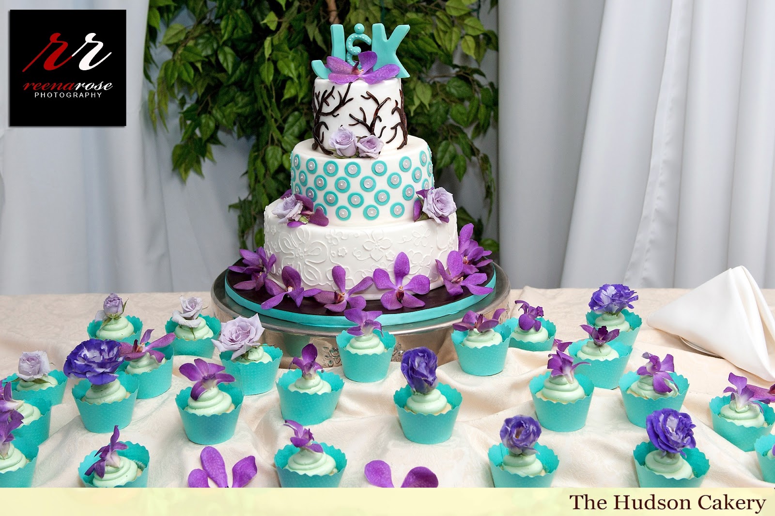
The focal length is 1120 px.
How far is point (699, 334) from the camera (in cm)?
154.0
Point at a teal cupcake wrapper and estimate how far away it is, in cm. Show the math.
Pixel: (665, 481)
Edges: (635, 466), (707, 470)
Span in pixels = √((707 − 635)² + (470 − 466)²) = 72 px
True span ≈ 7.7 cm
Depth = focal length × true span ÷ span in pixels = 1120 × 7.7 ÷ 72 = 119.8 cm
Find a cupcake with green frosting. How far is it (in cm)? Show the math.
Pixel: (365, 347)
Edges: (361, 309), (368, 381)
Span in pixels = √((368 − 361)² + (381 − 309)²) = 72 px
True span ≈ 9.2 cm
Depth = focal length × true span ÷ span in pixels = 1120 × 9.2 ÷ 72 = 143.1 cm
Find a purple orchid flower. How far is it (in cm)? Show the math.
Pixel: (410, 479)
Edges: (364, 472), (438, 480)
Span in pixels = √((438 − 364)² + (480 − 472)²) = 74 px
True span ≈ 8.1 cm
Depth = focal length × true span ÷ span in pixels = 1120 × 8.1 ÷ 74 = 122.6 cm
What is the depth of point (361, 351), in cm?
140.5
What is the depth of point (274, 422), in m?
1.342
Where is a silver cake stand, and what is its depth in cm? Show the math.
Pixel: (329, 336)
Edges: (222, 319), (505, 305)
Span in pixels = √((505 − 222)² + (319 − 305)²) = 283 px
True span ≈ 37.4 cm
Depth = focal length × true span ÷ span in pixels = 1120 × 37.4 ÷ 283 = 148.0 cm
